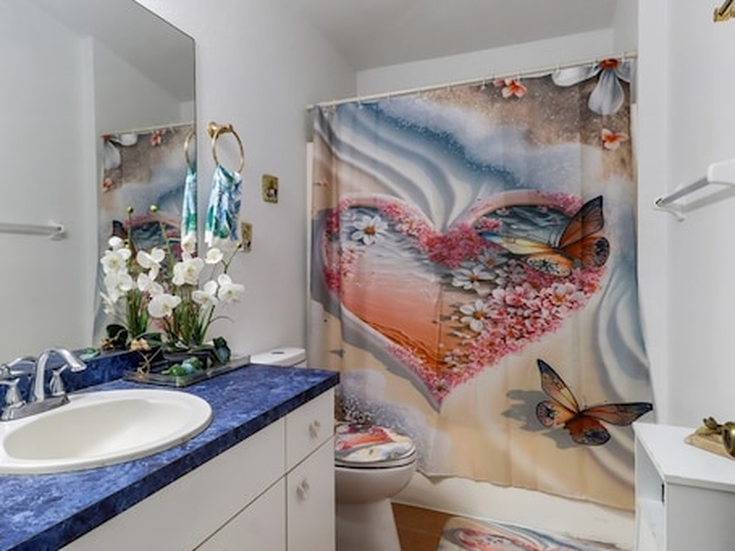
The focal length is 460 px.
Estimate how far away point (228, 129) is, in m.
1.689
